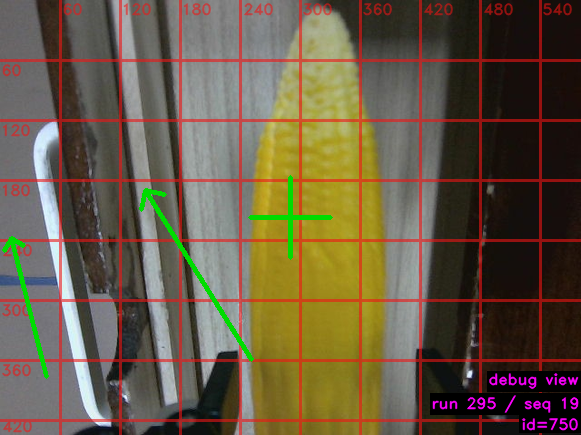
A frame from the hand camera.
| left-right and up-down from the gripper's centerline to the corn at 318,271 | 0 cm to the left; 4 cm up |
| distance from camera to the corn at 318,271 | 15 cm |
